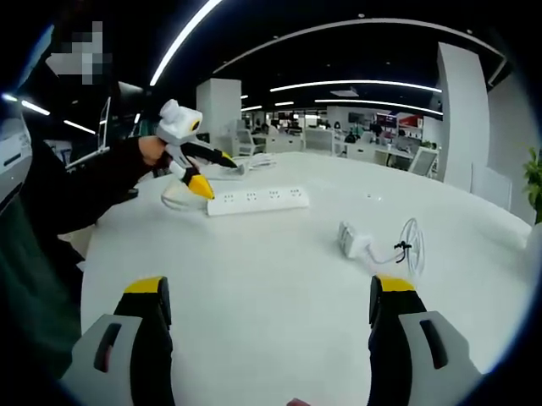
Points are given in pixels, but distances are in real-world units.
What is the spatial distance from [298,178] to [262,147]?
2.95 meters

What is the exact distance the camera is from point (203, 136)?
4.22 meters

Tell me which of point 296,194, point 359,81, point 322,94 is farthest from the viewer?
point 322,94

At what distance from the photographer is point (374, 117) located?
3.97m

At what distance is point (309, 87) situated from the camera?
4.29 meters

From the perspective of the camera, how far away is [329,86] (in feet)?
13.52

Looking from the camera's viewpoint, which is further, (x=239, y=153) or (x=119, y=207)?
(x=239, y=153)

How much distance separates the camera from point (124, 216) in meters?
0.34

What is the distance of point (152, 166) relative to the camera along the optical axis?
11.32 inches

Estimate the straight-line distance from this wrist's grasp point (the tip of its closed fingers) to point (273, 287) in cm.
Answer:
6.9

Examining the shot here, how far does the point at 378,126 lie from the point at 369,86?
4.196ft

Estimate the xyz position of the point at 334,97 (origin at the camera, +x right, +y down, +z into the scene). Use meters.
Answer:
(1.895, -3.114, 4.397)

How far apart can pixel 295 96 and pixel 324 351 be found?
18.582 ft

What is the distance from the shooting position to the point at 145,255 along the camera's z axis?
22.0cm

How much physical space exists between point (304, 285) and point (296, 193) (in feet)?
0.73

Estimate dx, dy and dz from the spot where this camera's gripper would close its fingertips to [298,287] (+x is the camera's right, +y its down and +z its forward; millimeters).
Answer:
(19, 39, 55)

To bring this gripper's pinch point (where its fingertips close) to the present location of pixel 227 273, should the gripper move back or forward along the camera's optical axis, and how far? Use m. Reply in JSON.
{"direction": "forward", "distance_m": 0.076}

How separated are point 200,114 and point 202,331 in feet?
1.14

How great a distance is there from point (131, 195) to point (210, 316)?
1.643 ft

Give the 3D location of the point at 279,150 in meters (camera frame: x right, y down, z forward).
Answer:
(0.153, -0.879, 2.951)

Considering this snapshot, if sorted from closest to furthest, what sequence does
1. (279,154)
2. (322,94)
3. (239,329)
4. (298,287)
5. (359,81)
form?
(239,329), (298,287), (279,154), (359,81), (322,94)

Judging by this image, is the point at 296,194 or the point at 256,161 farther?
the point at 256,161

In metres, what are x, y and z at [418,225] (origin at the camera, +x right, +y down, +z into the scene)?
(0.306, 0.047, 0.275)

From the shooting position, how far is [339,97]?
4.36 m

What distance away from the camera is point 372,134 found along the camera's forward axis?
2924 mm

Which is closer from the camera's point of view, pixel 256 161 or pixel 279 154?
pixel 256 161

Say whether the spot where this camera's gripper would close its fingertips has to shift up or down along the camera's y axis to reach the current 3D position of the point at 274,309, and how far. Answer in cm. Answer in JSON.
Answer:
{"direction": "down", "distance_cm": 5.2}
